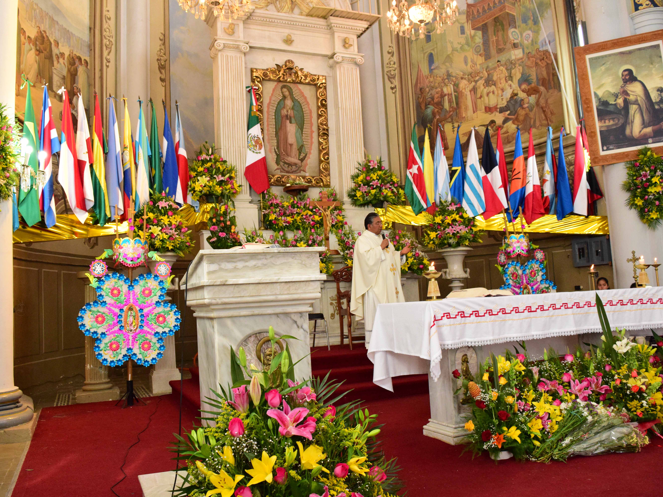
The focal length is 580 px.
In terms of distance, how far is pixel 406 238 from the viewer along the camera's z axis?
8.83 meters

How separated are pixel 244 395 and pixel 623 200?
8.06m

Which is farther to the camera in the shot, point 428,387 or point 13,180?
point 428,387

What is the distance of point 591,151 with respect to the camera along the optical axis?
29.5ft

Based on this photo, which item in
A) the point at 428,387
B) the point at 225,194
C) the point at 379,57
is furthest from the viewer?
the point at 379,57

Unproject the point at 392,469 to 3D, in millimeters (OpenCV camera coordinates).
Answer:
(405, 1475, 3851)

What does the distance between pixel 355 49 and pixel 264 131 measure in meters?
2.40

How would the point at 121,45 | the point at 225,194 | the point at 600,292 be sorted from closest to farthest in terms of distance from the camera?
1. the point at 600,292
2. the point at 225,194
3. the point at 121,45

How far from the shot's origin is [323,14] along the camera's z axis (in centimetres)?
1027

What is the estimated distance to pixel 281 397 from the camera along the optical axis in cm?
247

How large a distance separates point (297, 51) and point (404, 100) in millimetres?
3527

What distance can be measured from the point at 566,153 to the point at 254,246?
8621 mm

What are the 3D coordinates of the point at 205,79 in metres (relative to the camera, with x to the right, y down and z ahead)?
(-2.66, -3.57, 12.06)

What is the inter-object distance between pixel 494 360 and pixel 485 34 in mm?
9606

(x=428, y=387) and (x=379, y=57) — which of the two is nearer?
(x=428, y=387)

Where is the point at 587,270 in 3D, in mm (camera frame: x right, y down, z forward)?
(4453, 380, 10135)

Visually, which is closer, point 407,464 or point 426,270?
point 407,464

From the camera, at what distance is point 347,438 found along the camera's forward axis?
8.48ft

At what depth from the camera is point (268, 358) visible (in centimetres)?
340

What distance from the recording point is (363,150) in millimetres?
10372

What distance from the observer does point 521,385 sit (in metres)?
4.28

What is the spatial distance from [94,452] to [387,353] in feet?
8.47

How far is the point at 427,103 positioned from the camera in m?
12.8
